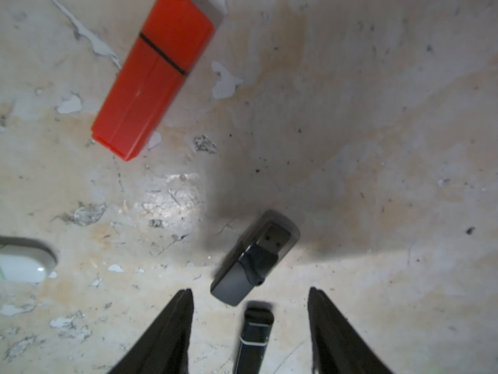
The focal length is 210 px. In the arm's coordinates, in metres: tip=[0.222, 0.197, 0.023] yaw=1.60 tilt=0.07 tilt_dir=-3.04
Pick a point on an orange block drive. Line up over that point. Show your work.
Orange block drive: at (153, 78)
Going straight down, the gripper lands at: (242, 281)
Gap right in the image: about -0.030 m
Gap up in the image: about 0.087 m
Image right, in the arm's axes = (cos(yaw), sin(yaw)) = (cos(1.60), sin(1.60)) = (-0.029, 1.000)
Image up, in the arm's axes = (-sin(yaw), cos(yaw)) = (-1.000, -0.029)
Move = gap right * image right + gap up * image up = -0.030 * (-0.029, 1.000) + 0.087 * (-1.000, -0.029) = (-0.086, -0.033) m
New position = tip + move = (0.222, 0.197) + (-0.086, -0.033) = (0.136, 0.164) m
Distance to move = sqrt((-0.086)^2 + (-0.033)^2) = 0.092 m
Lined up already (within 0.02 m)? 0.092 >= 0.02, so no
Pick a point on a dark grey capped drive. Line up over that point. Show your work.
Dark grey capped drive: at (253, 259)
Going straight down, the gripper lands at: (242, 281)
Gap right in the image: about 0.005 m
Gap up in the image: about 0.014 m
Image right, in the arm's axes = (cos(yaw), sin(yaw)) = (cos(1.60), sin(1.60)) = (-0.029, 1.000)
Image up, in the arm's axes = (-sin(yaw), cos(yaw)) = (-1.000, -0.029)
Move = gap right * image right + gap up * image up = 0.005 * (-0.029, 1.000) + 0.014 * (-1.000, -0.029) = (-0.014, 0.005) m
New position = tip + move = (0.222, 0.197) + (-0.014, 0.005) = (0.208, 0.202) m
Distance to move = sqrt((-0.014)^2 + 0.005^2) = 0.015 m
Lined up already (within 0.02 m)? 0.015 < 0.02, so yes
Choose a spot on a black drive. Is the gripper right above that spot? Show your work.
Black drive: at (253, 337)
Going straight down, the gripper lands at: (242, 281)
Gap right in the image: about 0.007 m
Gap up in the image: about -0.039 m
Image right, in the arm's axes = (cos(yaw), sin(yaw)) = (cos(1.60), sin(1.60)) = (-0.029, 1.000)
Image up, in the arm's axes = (-sin(yaw), cos(yaw)) = (-1.000, -0.029)
Move = gap right * image right + gap up * image up = 0.007 * (-0.029, 1.000) + (-0.039) * (-1.000, -0.029) = (0.039, 0.008) m
New position = tip + move = (0.222, 0.197) + (0.039, 0.008) = (0.261, 0.205) m
Distance to move = sqrt(0.039^2 + 0.008^2) = 0.040 m
Lined up (within 0.02 m)? 0.040 >= 0.02, so no
